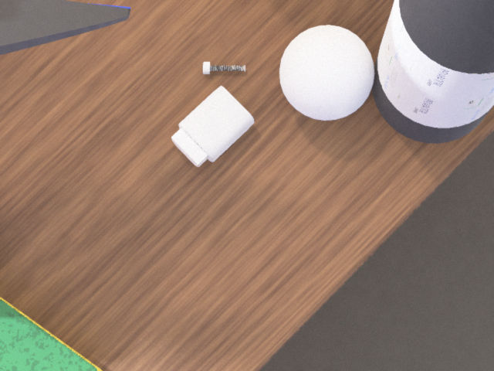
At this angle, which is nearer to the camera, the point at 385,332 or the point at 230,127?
the point at 230,127

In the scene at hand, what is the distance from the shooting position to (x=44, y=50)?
76.0 centimetres

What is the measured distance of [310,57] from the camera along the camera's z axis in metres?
0.701

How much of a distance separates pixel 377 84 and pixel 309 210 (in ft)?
0.283

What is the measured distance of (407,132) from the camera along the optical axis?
0.736 m

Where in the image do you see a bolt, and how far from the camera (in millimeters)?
(209, 68), 751 millimeters

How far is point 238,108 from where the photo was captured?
2.404 feet

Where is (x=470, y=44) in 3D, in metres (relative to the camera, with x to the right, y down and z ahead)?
(0.104, -0.065, 0.561)

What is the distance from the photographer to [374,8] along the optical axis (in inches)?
30.05

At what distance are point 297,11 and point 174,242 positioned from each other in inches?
6.49

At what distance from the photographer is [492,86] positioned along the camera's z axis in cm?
62.9

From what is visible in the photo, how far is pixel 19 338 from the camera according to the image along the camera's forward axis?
69.5cm

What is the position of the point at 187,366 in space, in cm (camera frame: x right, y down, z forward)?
(-3.5, 10.8, 72.1)

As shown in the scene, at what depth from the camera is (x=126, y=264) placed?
2.406 feet

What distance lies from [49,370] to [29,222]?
0.098 meters

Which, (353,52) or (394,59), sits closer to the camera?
(394,59)

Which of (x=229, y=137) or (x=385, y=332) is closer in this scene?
(x=229, y=137)

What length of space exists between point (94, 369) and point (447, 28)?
28.5cm
